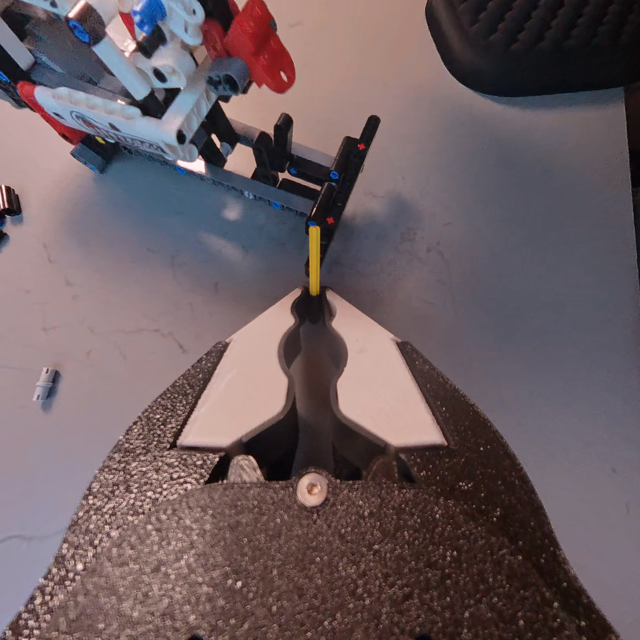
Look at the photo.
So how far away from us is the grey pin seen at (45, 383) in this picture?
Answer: 133 mm
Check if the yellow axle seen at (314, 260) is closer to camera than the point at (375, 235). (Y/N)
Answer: Y
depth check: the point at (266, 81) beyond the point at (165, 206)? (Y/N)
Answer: N
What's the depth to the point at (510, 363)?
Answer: 156 mm
